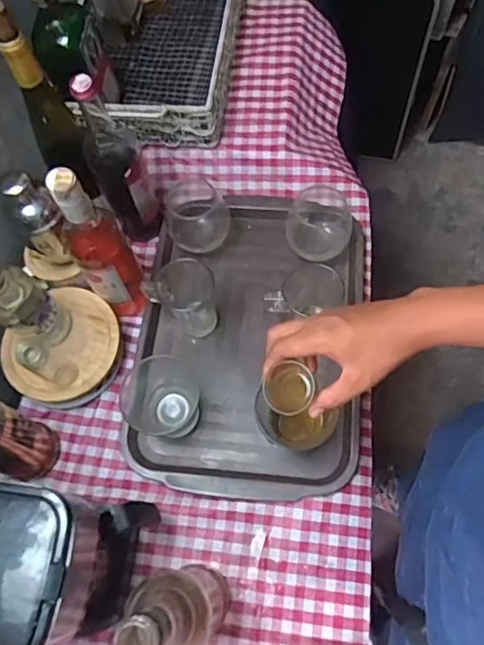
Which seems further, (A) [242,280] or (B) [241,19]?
(B) [241,19]

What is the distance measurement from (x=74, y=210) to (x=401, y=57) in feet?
3.790

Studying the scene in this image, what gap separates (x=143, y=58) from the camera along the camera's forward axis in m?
0.888

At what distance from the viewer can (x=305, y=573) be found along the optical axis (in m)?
0.637

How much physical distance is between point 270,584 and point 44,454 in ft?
1.031

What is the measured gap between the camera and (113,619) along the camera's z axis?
2.050ft

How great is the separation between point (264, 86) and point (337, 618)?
29.67 inches

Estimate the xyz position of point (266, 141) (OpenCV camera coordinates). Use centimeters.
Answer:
(3.7, -27.8, 81.1)

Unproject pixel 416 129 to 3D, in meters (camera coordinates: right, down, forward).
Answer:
(0.540, -0.596, 1.624)

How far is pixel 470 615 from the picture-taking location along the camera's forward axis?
0.336 meters

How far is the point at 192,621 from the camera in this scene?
1.516ft

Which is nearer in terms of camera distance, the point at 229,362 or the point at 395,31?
the point at 229,362

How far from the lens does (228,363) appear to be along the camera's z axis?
0.747 meters

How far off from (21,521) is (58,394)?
0.263m

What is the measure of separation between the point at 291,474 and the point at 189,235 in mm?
362

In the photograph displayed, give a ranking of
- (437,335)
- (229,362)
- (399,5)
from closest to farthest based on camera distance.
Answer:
(437,335) < (229,362) < (399,5)

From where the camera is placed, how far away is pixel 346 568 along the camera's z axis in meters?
0.639

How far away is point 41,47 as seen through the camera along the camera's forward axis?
694 mm

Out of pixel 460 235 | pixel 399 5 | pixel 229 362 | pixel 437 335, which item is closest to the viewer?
pixel 437 335

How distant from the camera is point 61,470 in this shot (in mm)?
698

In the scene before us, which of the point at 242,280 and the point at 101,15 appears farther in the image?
the point at 101,15

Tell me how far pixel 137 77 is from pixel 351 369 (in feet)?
2.174

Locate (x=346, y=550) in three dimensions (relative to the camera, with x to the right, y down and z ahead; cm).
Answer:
(12.4, 27.0, 64.7)
